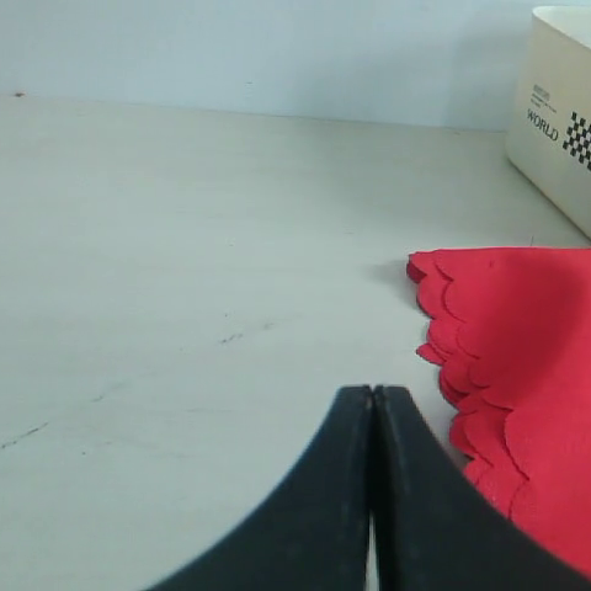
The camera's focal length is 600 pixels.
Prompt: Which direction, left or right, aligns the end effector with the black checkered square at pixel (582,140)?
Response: From the hand's current position, the black checkered square at pixel (582,140) is to the right.

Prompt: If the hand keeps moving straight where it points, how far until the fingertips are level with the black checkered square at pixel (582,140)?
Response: The gripper's remaining advance to be level with the black checkered square at pixel (582,140) is 40.8 cm.

